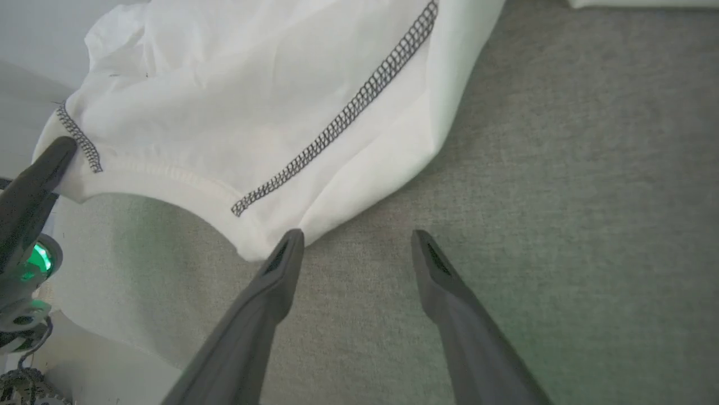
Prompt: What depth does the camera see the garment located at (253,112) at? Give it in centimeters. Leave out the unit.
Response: 15.4

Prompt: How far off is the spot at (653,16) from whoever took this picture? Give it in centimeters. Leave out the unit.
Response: 8.8

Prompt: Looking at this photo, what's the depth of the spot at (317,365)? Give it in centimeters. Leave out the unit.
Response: 15.0

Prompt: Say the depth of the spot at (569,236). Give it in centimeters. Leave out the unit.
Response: 9.5

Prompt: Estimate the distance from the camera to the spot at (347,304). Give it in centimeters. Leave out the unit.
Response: 14.0

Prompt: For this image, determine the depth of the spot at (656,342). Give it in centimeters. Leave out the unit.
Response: 8.5

